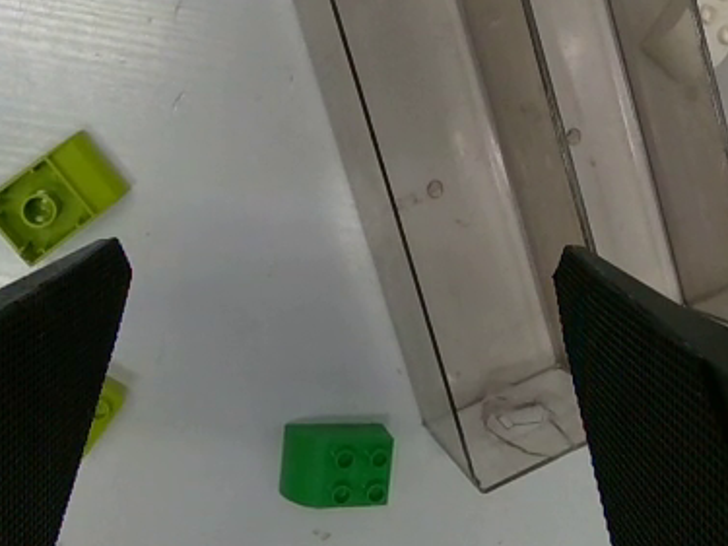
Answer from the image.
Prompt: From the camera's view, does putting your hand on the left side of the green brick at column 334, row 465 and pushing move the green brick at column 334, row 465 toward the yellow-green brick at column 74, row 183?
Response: no

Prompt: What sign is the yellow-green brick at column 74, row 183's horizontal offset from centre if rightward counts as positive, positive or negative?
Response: negative

